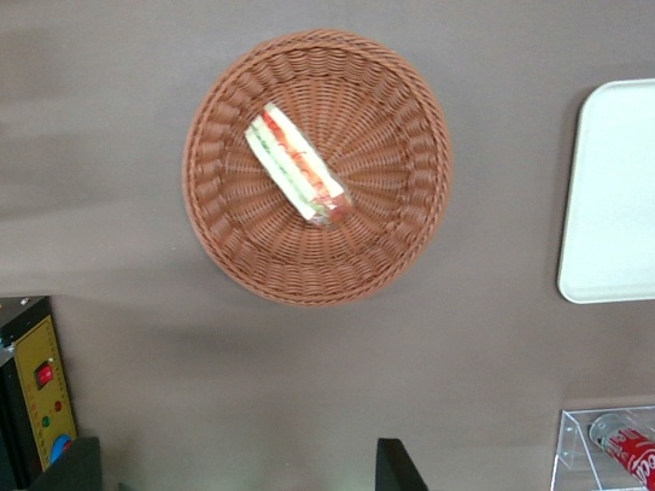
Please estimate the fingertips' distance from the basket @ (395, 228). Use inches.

17.6

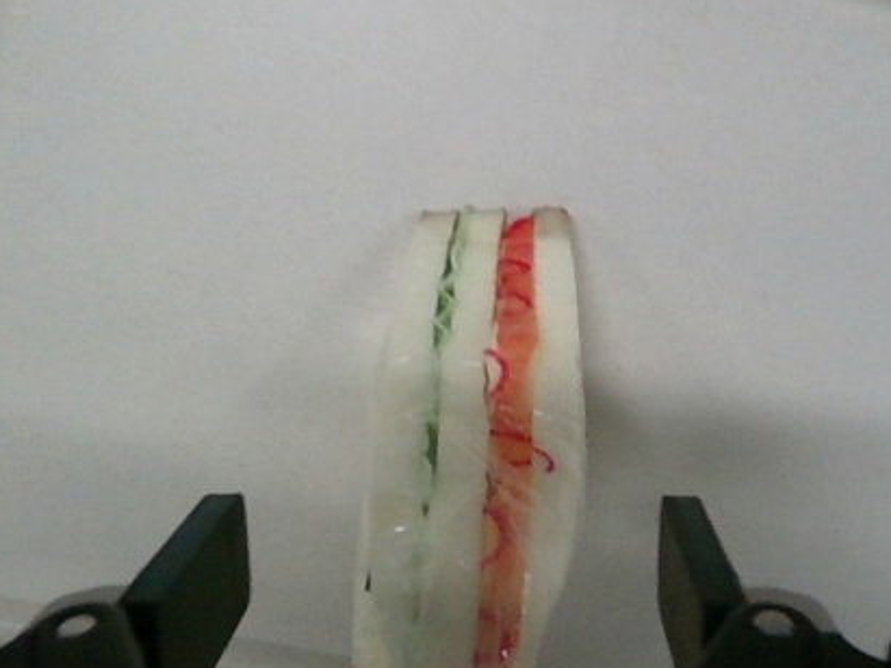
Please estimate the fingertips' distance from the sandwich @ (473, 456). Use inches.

1.3

